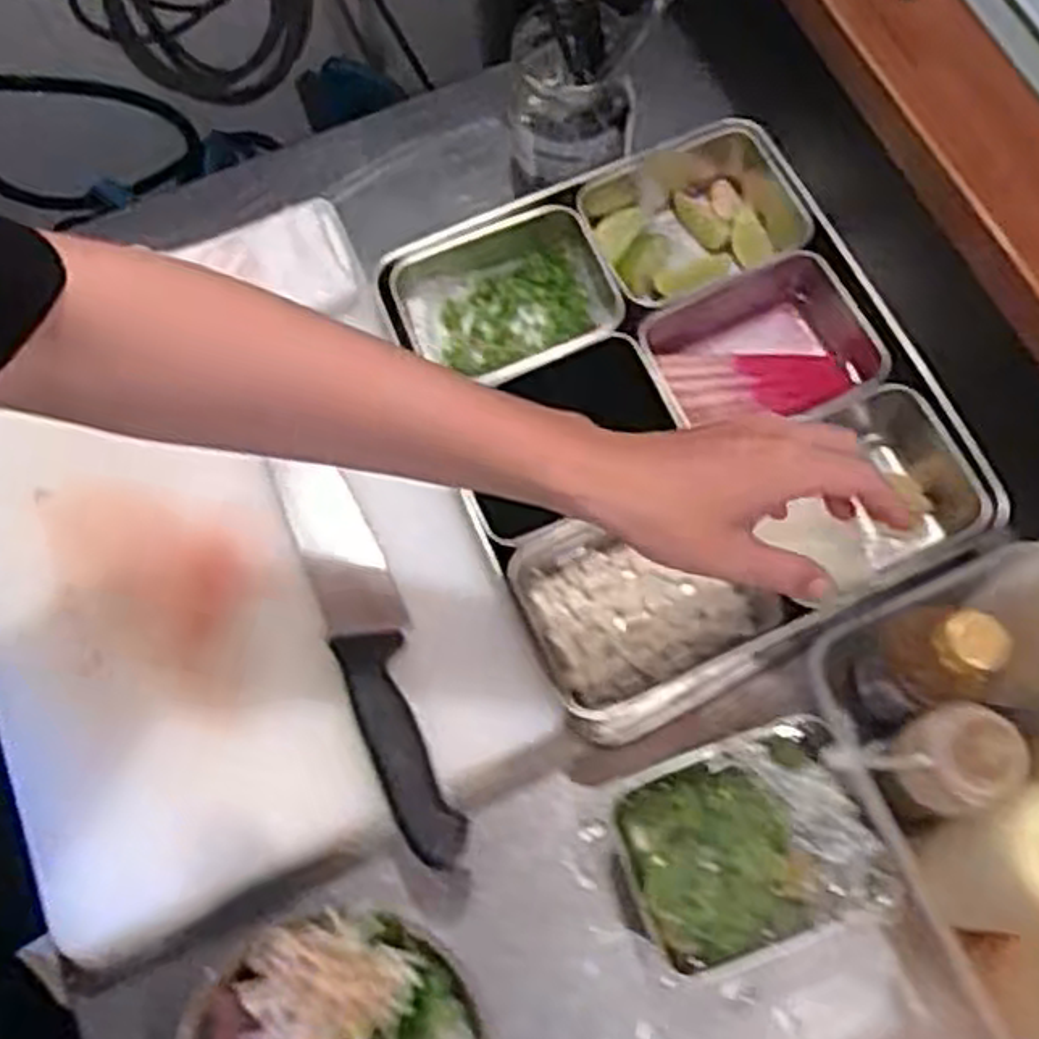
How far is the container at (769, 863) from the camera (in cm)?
59.3
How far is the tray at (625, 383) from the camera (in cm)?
69.5
